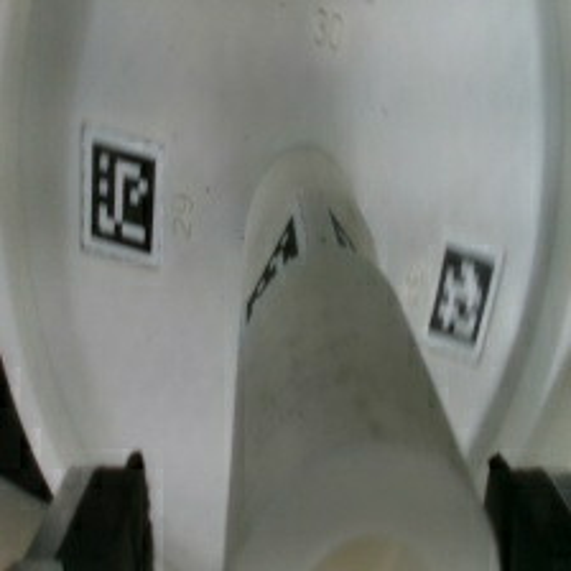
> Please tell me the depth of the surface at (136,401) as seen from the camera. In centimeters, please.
approx. 15.5 cm
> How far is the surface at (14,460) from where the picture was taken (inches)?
approx. 6.1 in
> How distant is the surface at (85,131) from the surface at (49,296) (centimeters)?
approx. 3.7 cm
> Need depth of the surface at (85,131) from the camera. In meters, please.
approx. 0.133 m
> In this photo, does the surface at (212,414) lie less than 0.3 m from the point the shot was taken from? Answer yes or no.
yes
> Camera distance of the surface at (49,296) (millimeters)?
approx. 143 mm
